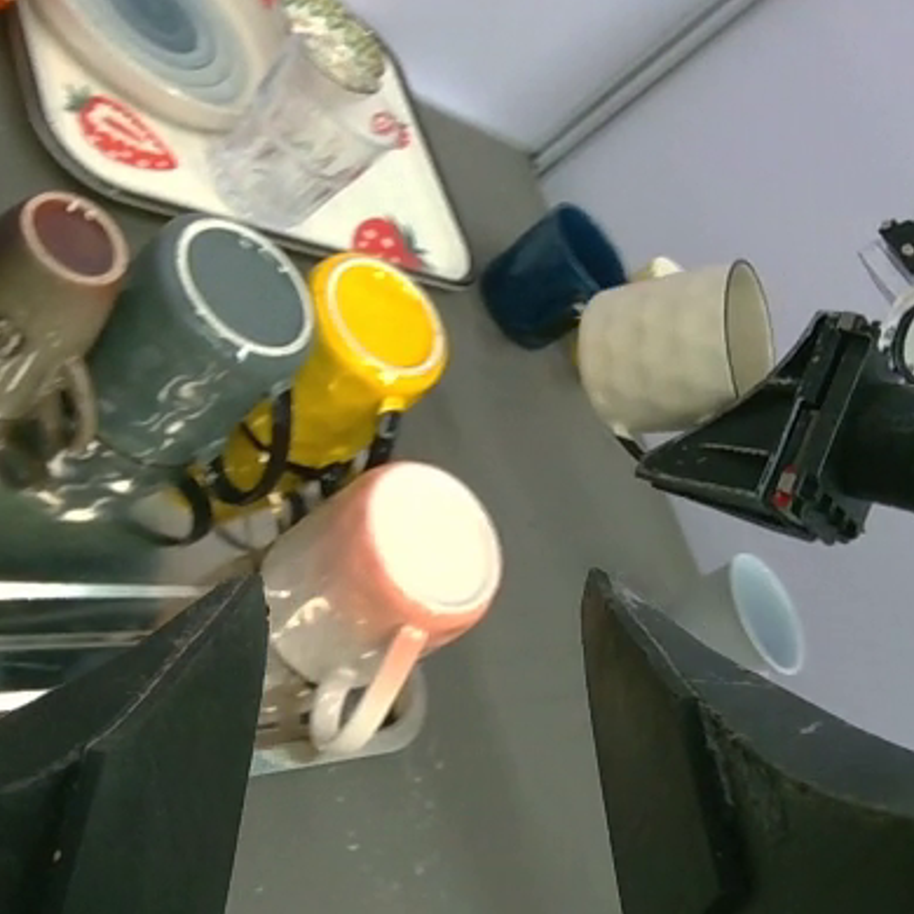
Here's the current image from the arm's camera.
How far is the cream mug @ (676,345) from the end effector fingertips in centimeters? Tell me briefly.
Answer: roughly 35.9 centimetres
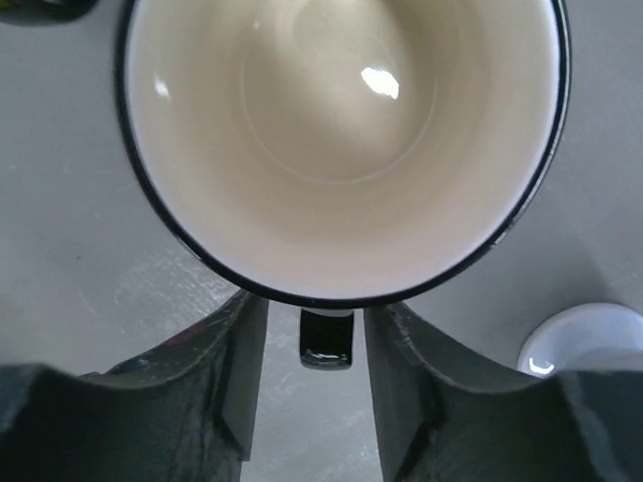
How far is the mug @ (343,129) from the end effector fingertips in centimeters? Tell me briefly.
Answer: roughly 5.9 centimetres
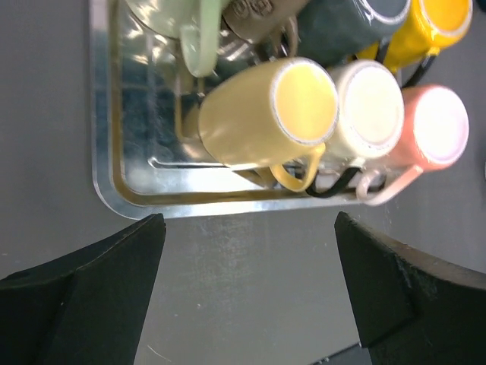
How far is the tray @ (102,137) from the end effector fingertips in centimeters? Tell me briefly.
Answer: roughly 14.2 centimetres
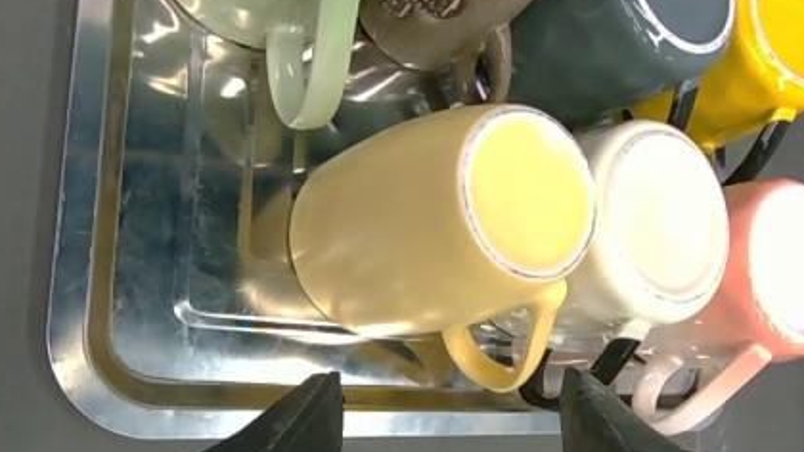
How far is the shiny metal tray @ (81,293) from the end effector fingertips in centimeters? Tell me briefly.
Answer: roughly 15.8 centimetres
